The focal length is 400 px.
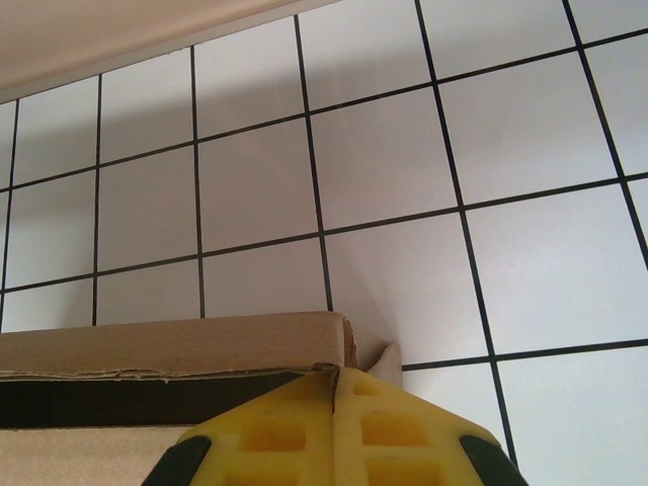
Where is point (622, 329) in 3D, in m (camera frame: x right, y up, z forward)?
(0.178, -0.049, 0.236)

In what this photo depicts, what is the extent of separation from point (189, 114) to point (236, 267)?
0.481 ft

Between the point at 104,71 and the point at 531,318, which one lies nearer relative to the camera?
the point at 531,318

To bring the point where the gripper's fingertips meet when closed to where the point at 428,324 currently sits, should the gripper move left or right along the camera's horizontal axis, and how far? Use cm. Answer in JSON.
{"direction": "right", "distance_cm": 6.7}

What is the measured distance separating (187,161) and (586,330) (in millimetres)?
317

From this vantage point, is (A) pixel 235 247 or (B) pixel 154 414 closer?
(B) pixel 154 414

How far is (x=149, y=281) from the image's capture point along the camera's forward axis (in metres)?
0.323

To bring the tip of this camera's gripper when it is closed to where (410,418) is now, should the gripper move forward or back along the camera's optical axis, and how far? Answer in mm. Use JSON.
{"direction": "back", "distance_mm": 23}

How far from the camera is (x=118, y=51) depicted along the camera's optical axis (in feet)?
1.278

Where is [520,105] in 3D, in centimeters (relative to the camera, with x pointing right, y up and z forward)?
(13.9, 9.9, 27.9)

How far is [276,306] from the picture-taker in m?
0.292

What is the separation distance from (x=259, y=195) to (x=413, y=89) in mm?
143

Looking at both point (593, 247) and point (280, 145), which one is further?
point (280, 145)

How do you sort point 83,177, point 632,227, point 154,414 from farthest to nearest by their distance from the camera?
point 83,177 → point 154,414 → point 632,227

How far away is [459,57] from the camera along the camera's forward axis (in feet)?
0.978

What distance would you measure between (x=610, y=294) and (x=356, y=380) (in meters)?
0.230

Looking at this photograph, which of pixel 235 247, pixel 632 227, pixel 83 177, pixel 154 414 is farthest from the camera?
pixel 83 177

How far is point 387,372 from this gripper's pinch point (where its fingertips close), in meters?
0.177

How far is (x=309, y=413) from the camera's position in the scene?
71 mm

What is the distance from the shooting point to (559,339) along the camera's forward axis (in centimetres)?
24.3

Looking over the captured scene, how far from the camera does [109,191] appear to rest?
13.85 inches

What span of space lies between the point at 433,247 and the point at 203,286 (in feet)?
0.576

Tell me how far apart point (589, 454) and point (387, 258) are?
6.44 inches

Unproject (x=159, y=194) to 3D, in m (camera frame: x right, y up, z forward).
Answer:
(-0.139, 0.044, 0.338)

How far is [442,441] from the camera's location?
61 millimetres

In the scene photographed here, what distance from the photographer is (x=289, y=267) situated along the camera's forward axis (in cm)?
29.6

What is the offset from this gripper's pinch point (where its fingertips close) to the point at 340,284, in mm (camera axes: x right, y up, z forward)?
(10, 8, 191)
